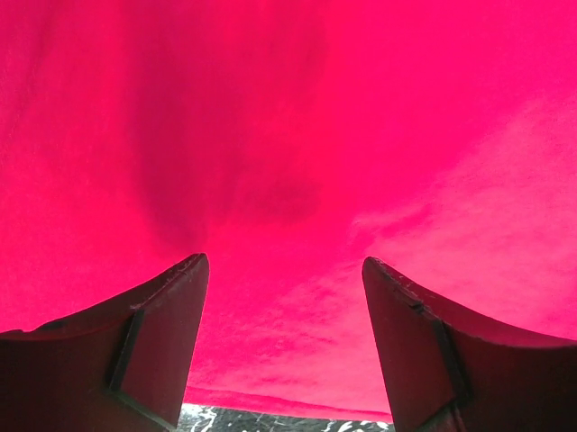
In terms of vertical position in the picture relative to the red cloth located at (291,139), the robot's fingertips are further down.
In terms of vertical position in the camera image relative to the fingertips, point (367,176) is further up.
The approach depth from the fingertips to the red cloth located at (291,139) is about 4 centimeters.
